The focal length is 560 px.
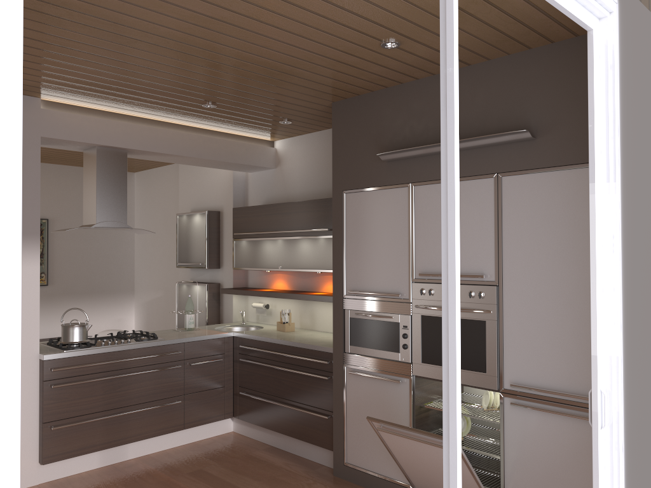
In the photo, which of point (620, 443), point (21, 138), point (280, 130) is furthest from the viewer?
point (280, 130)

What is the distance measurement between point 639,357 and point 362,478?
2149mm

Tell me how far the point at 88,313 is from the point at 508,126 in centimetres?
584

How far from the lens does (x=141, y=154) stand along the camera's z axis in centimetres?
470

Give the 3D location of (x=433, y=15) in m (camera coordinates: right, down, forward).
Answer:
(0.50, -1.06, 2.61)

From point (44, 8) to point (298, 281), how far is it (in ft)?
10.5

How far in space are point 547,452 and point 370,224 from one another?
1.73 m

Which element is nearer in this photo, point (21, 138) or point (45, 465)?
point (21, 138)

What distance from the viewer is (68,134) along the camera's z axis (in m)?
4.10

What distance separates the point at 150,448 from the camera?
4.52 meters

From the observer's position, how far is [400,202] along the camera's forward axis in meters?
3.67

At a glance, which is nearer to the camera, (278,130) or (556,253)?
(556,253)

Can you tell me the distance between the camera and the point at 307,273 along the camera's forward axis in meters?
5.15

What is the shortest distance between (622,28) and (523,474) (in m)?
2.26

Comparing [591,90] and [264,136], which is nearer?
[591,90]

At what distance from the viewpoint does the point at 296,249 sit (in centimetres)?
480

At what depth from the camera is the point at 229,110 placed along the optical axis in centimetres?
434

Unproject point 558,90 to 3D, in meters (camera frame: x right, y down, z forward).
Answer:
(1.21, -0.80, 2.94)

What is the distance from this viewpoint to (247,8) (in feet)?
8.31

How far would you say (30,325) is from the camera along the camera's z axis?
3.90m

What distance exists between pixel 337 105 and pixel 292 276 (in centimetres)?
183

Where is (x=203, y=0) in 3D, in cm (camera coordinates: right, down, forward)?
(-53, -106, 245)

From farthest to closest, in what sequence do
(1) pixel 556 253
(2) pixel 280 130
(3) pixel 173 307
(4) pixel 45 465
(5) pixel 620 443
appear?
(3) pixel 173 307 → (2) pixel 280 130 → (4) pixel 45 465 → (1) pixel 556 253 → (5) pixel 620 443
